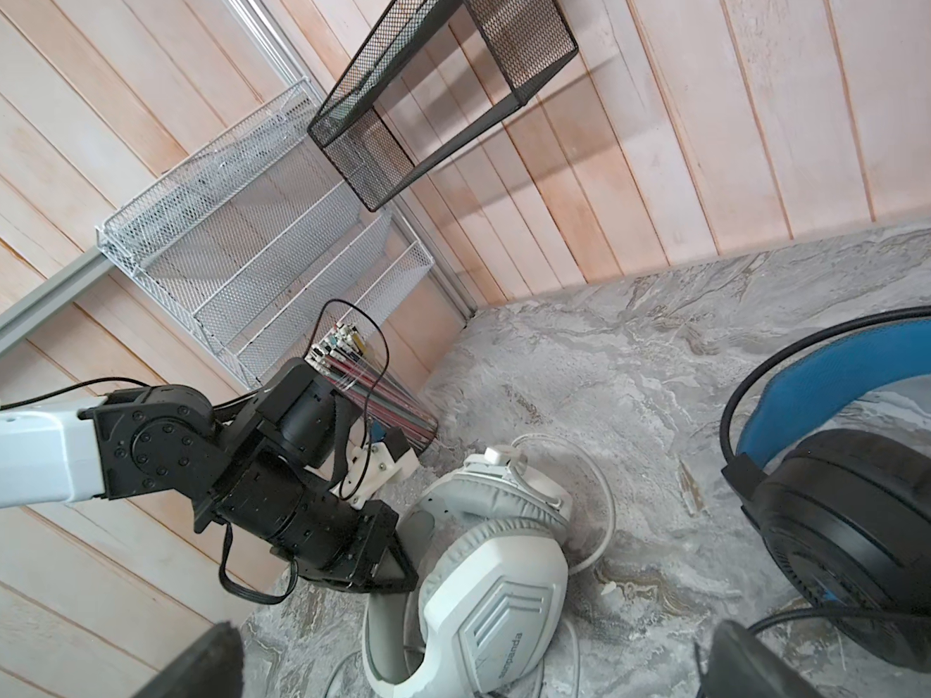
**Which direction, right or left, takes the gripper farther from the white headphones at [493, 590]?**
Left.

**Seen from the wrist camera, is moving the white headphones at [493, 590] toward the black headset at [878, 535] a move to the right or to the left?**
Right.

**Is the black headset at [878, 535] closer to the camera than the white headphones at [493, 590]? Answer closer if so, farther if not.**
Closer.

